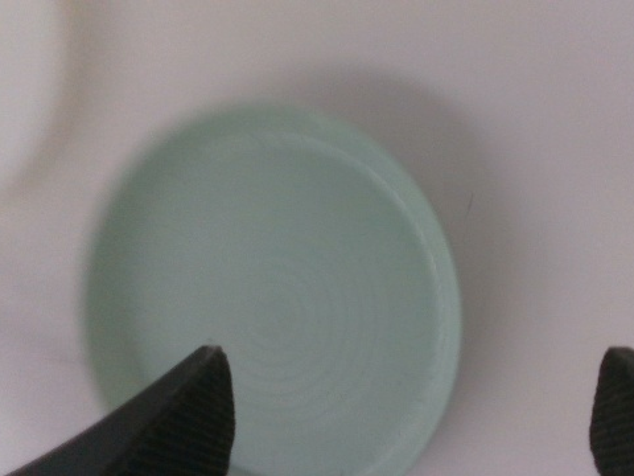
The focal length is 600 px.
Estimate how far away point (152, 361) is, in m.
0.287
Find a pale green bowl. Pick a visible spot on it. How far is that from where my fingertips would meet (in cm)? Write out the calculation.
Where the fingertips would meet: at (407, 402), depth ≈ 11.9 cm
Pale green bowl: at (271, 250), depth ≈ 27.3 cm
Ahead = object depth - fingertip depth = 27.3 - 11.9 = 15.4 cm
Right of the fingertips ≈ -5.3 cm
Down from the fingertips ≈ -2.8 cm
Straight-line distance = √(ahead² + right² + down²) = √(15.4² + (-5.3)² + (-2.8)²) = 16.5 cm
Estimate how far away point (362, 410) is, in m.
0.261
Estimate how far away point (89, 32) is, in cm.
30.6
